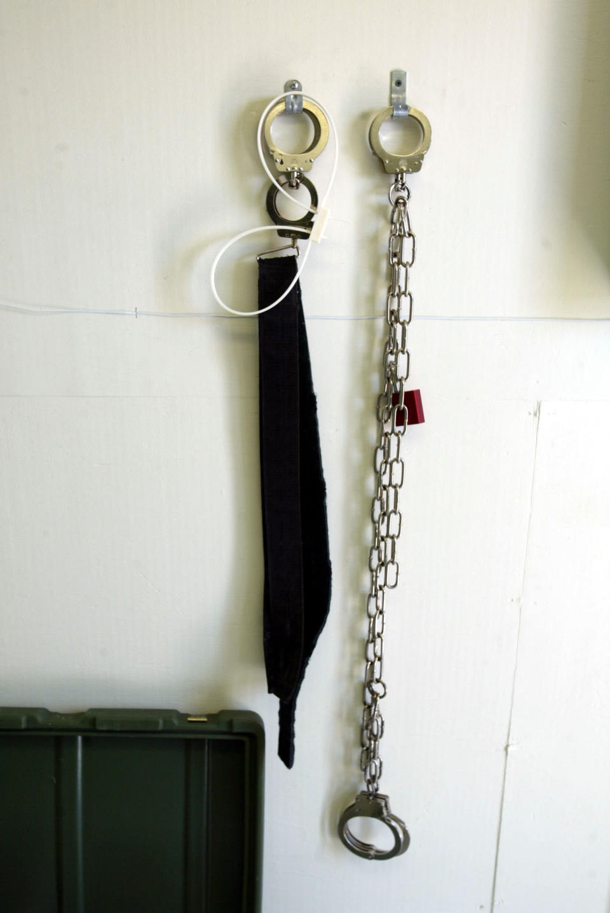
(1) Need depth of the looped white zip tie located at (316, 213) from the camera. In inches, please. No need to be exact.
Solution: About 34 in
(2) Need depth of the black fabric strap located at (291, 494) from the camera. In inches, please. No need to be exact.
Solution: About 35 in
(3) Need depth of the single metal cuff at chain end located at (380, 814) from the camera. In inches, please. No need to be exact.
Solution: About 38 in
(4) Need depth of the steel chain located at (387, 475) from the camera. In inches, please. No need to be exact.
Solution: About 37 in
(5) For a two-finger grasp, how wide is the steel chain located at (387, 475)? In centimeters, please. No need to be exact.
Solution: About 3 cm
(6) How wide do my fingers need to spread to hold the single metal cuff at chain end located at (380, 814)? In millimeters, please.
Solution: About 81 mm
